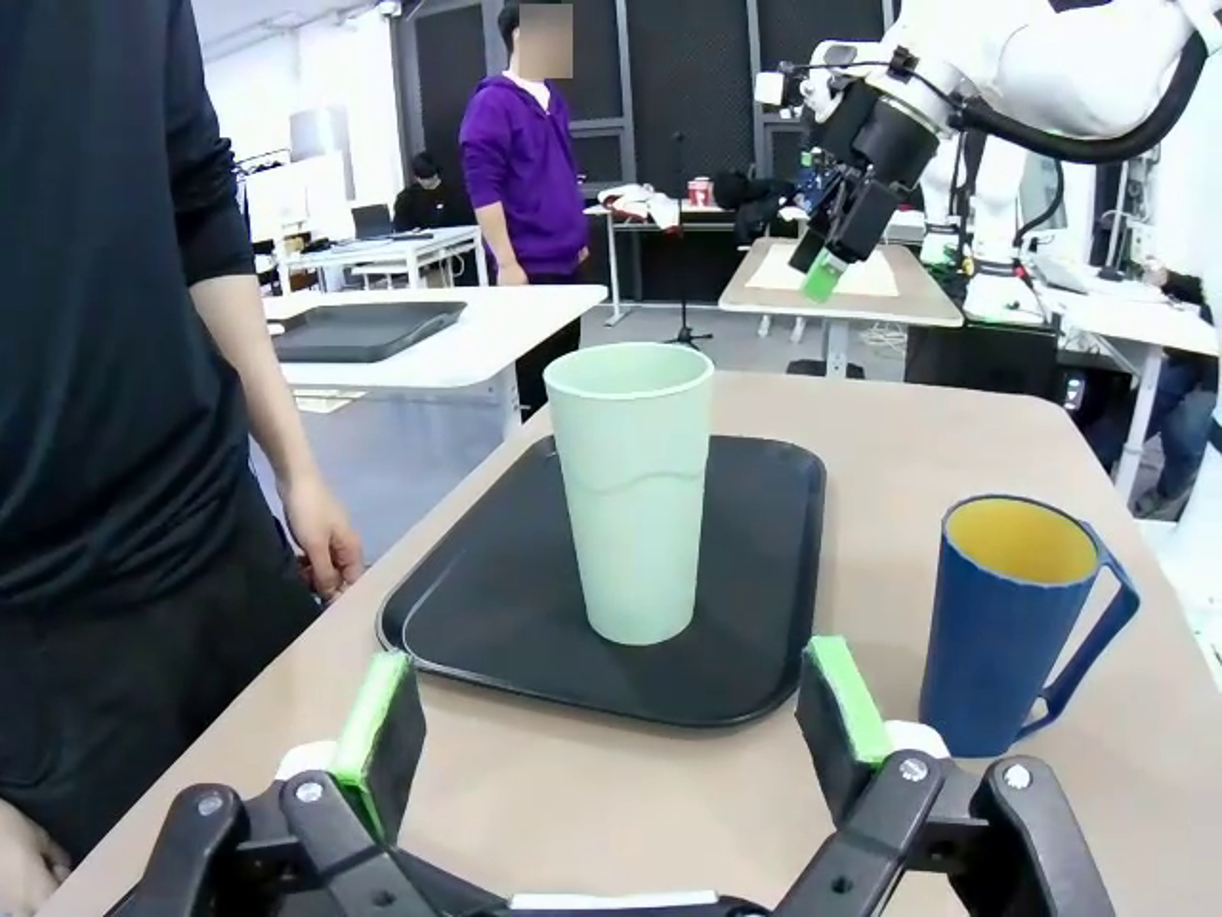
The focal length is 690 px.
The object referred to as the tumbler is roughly 6.9 in long.
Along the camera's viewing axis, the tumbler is 13.5 in out.
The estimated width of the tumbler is 2.9 in.
